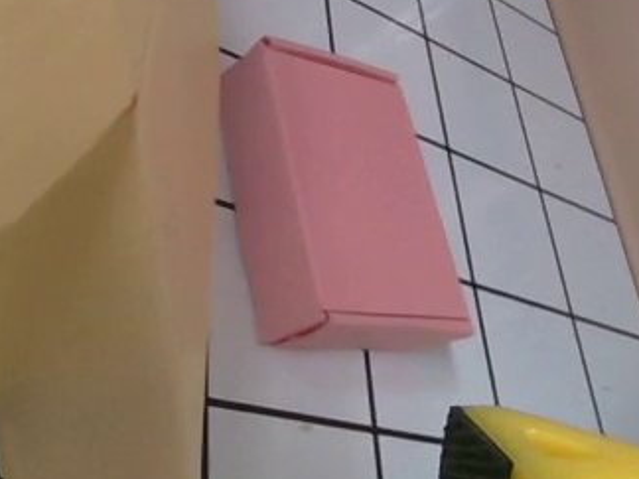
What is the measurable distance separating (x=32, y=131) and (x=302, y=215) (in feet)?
0.98

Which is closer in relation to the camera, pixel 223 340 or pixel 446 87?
pixel 223 340

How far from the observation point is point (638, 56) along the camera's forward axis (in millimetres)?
733

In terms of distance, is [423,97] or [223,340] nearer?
[223,340]

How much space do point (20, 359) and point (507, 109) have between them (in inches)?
22.76

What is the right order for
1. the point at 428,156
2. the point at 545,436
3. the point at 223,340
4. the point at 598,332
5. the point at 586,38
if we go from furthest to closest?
the point at 586,38 → the point at 598,332 → the point at 428,156 → the point at 223,340 → the point at 545,436

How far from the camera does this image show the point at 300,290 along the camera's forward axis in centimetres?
35.4

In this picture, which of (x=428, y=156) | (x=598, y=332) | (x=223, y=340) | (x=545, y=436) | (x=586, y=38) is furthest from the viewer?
(x=586, y=38)

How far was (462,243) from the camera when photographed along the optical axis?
0.51 m

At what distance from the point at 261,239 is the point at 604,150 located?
443 millimetres

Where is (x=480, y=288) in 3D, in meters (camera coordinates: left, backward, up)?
(-0.097, -0.506, -0.029)

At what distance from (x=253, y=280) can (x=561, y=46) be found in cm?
50.1

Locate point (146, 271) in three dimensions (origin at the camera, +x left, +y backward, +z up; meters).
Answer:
(0.020, -0.089, -0.004)

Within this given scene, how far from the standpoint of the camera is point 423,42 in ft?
1.92

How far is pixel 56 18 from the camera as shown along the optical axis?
0.189 ft

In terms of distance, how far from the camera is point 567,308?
1.850 ft

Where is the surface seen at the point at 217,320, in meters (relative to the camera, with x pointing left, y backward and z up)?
(0.047, -0.356, -0.036)

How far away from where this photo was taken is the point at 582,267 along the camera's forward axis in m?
0.60

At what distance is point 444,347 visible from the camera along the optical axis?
1.509ft

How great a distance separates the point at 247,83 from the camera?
39.5 cm

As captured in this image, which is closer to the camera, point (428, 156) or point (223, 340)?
point (223, 340)

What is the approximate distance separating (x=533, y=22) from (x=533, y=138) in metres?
0.16

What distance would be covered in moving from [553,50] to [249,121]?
439mm
